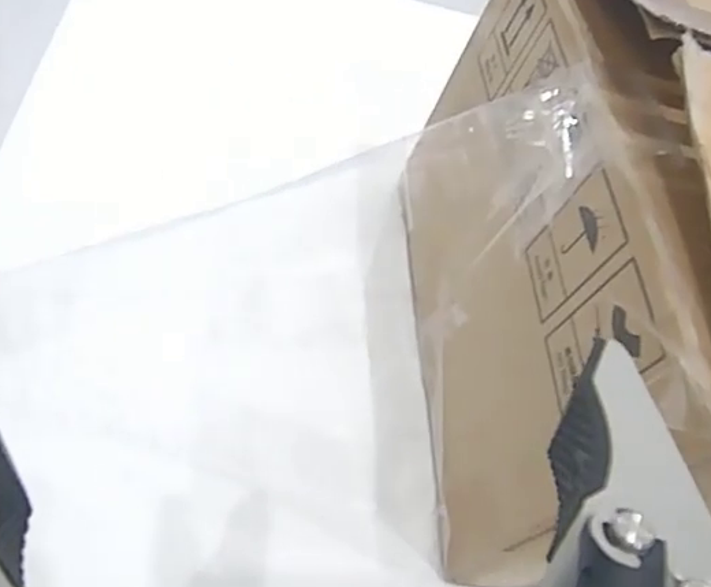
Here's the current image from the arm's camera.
closer to viewer the surface at 317,81 vs the surface at 41,305: The surface at 41,305
lens-to-surface at 216,431 distance: 288 mm
camera-to-surface at 49,63 distance: 381 mm
the surface at 137,487 camera range: 263 mm
farthest of the surface at 327,349 and the surface at 218,23: The surface at 218,23
the surface at 317,81 to the surface at 49,63 dist: 173 mm
